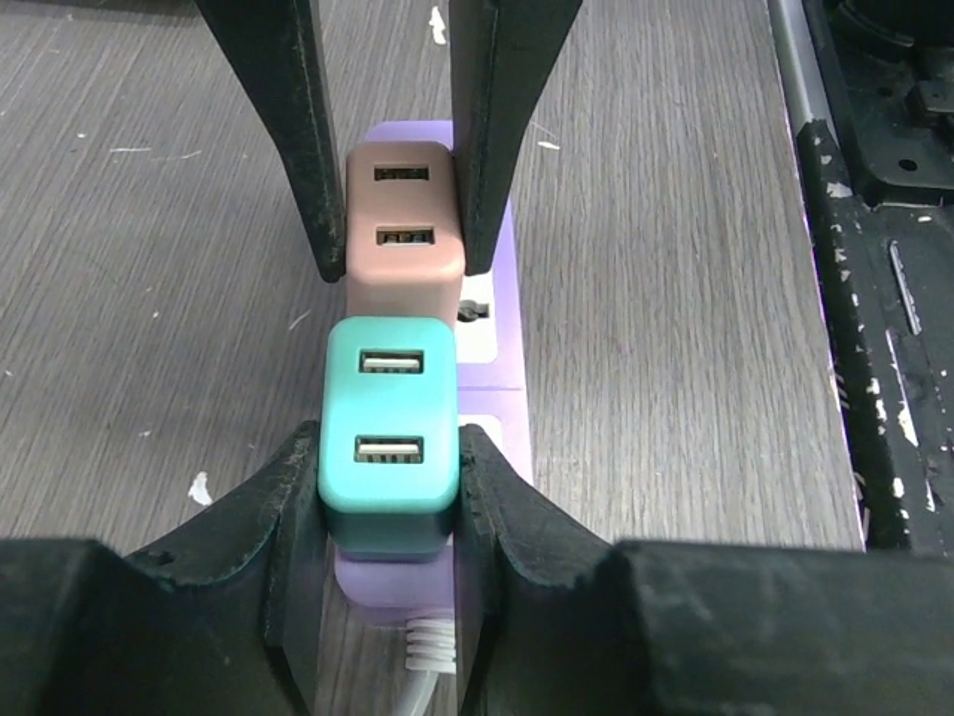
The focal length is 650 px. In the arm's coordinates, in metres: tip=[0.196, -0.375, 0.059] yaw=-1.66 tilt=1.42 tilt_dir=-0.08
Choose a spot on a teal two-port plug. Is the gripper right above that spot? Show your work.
Teal two-port plug: at (391, 406)
Going straight down, the gripper lands at: (386, 439)
Gap right in the picture ≈ 0.003 m
Gap up in the picture ≈ -0.008 m, ignoring height (the point only appears above the landing spot because of the viewpoint)
Picture right, in the arm's axes = (cos(yaw), sin(yaw)) = (cos(-1.66), sin(-1.66)) = (-0.089, -0.996)
Picture up, in the arm's axes = (-sin(yaw), cos(yaw)) = (0.996, -0.089)
Move = gap right × picture right + gap up × picture up = 0.003 × (-0.089, -0.996) + (-0.008) × (0.996, -0.089) = (-0.008, -0.002) m
Goal = tip + move = (0.196, -0.375) + (-0.008, -0.002) = (0.188, -0.377) m
Distance to move = √((-0.008)² + (-0.002)²) = 0.008 m
Lined up (within 0.02 m)? 0.008 < 0.02, so yes
